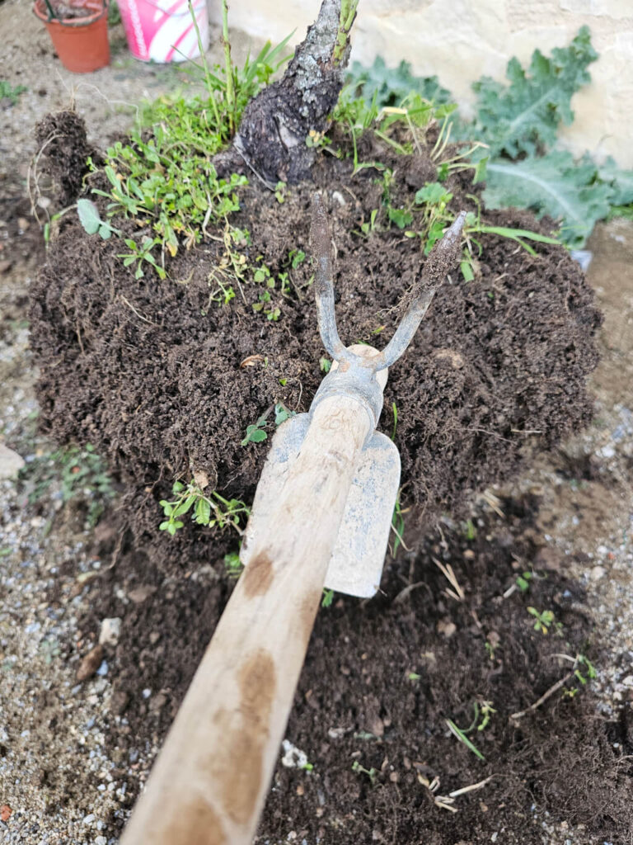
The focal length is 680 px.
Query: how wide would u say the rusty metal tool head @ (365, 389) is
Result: 7.4 cm
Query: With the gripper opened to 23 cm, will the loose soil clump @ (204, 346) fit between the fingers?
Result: nope
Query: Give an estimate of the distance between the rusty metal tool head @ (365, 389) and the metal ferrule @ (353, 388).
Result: 0.9 cm
